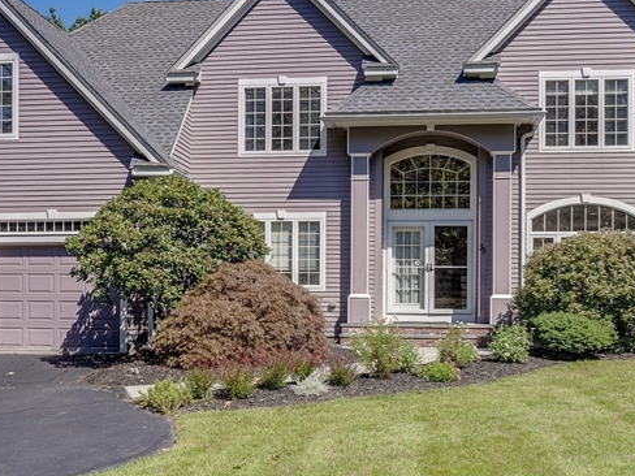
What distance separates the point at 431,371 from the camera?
10757 millimetres

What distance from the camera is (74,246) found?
1260cm

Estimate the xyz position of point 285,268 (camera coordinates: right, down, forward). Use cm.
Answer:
(-73, 74, 1608)

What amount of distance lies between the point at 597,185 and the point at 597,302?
13.1ft

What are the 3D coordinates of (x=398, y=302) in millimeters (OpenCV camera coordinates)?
(1884, 1521, 16139)

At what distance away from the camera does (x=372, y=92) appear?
15959 millimetres

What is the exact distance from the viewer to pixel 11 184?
1551 centimetres

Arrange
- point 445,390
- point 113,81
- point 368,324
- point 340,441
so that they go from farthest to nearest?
point 113,81 > point 368,324 > point 445,390 > point 340,441

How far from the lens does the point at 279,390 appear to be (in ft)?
33.4

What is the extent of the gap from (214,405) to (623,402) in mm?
5372

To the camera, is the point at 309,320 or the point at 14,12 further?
the point at 14,12

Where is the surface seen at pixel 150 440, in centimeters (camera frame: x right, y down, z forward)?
(-184, 223, 751)

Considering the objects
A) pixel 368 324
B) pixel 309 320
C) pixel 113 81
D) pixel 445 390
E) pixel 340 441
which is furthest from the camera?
pixel 113 81

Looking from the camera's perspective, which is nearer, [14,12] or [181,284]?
[181,284]

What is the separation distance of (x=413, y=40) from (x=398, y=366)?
31.8ft

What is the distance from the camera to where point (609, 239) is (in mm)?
13190

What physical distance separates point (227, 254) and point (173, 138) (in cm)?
414

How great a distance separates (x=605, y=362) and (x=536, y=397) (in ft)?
10.9

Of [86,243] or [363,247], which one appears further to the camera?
[363,247]

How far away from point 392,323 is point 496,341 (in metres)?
2.65

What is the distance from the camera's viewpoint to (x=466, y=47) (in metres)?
17.3

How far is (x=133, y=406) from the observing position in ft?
30.6

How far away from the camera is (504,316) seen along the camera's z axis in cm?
1467
